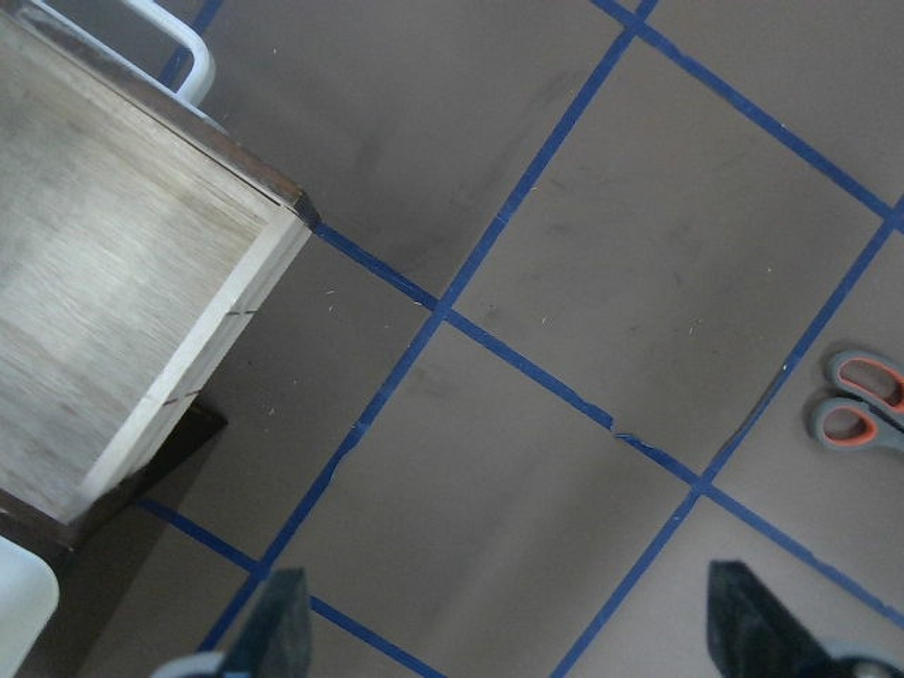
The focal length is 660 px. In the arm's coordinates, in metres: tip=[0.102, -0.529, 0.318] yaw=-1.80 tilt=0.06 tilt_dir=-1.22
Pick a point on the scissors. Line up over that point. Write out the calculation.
Scissors: pixel (867, 420)
Spot straight below the gripper: (452, 391)
Offset right in the image ≈ 0.309 m
Offset up in the image ≈ -0.030 m
Image right, in the arm's axes = (cos(yaw), sin(yaw)) = (cos(-1.80), sin(-1.80)) = (-0.227, -0.974)
Image up, in the arm's axes = (-sin(yaw), cos(yaw)) = (0.974, -0.227)
Move = offset right × image right + offset up × image up = 0.309 × (-0.227, -0.974) + (-0.030) × (0.974, -0.227) = (-0.099, -0.294) m
New position = tip + move = (0.102, -0.529) + (-0.099, -0.294) = (0.003, -0.823) m
Distance to move = √((-0.099)² + (-0.294)²) = 0.310 m
Lined up before moving (within 0.02 m)? 0.310 ≥ 0.02, so no
